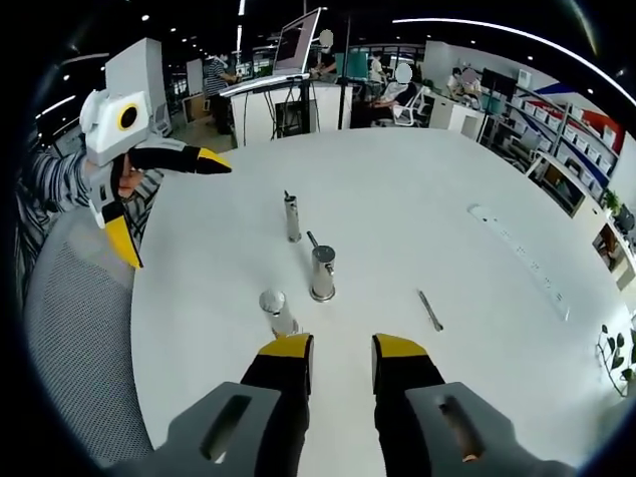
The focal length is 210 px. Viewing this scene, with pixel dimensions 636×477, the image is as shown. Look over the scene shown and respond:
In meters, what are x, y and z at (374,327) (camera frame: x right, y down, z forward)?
(0.055, 0.087, 0.191)

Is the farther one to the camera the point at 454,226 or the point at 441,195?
the point at 441,195

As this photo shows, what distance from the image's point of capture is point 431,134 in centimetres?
64.8

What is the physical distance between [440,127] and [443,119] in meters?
0.15

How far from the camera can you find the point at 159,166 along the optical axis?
0.628ft

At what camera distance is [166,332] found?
17.7 cm

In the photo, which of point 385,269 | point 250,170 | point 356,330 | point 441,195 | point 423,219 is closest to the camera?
point 356,330

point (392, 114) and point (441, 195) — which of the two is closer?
point (441, 195)

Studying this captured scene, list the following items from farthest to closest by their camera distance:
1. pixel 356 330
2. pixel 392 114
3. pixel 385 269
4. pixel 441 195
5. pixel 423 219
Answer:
pixel 392 114
pixel 441 195
pixel 423 219
pixel 385 269
pixel 356 330

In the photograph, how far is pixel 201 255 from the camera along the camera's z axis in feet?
0.84

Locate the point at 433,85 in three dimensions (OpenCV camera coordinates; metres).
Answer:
(2.437, -3.357, 3.190)

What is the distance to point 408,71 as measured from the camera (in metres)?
1.65

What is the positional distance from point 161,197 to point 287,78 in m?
0.45

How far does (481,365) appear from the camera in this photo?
0.14 metres

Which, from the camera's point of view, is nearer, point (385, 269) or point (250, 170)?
point (385, 269)

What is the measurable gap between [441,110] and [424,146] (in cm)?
294.4

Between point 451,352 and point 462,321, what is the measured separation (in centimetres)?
4.2

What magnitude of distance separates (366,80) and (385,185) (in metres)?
1.55

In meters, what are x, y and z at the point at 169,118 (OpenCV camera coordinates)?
(-2.705, -2.138, 2.635)

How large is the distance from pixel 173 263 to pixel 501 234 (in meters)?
0.54

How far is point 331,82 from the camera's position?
5.954 ft

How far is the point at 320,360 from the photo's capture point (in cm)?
16.9

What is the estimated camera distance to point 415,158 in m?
0.47
